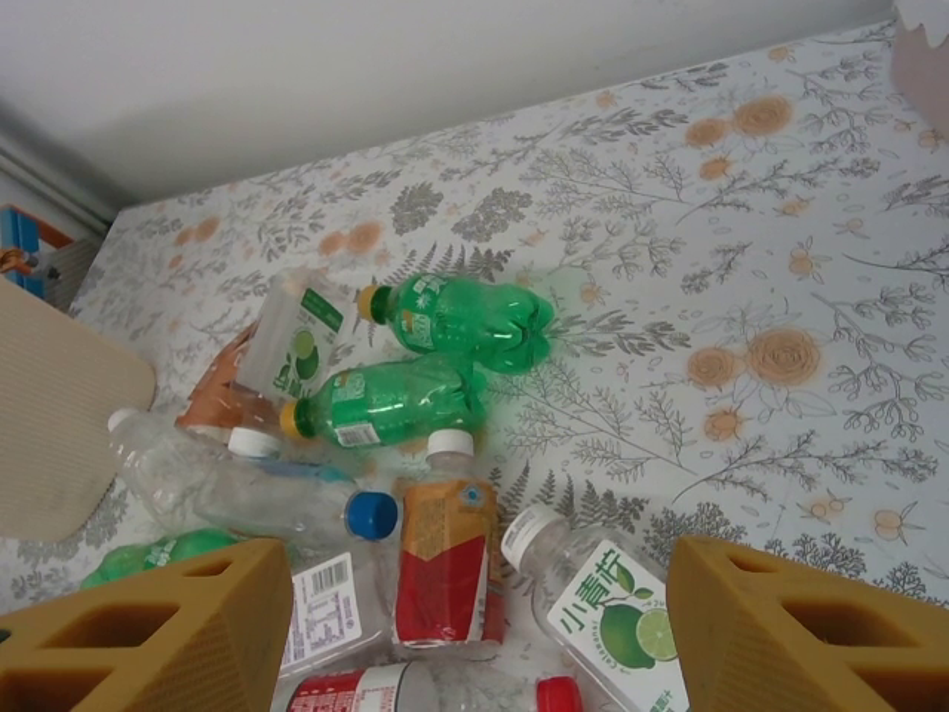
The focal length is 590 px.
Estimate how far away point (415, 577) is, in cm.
32.5
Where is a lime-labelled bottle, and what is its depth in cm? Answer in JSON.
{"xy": [452, 315], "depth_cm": 40.2}
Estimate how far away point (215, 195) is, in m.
0.742
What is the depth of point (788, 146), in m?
0.415
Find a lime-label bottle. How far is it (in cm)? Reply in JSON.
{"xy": [383, 404], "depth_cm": 39.3}
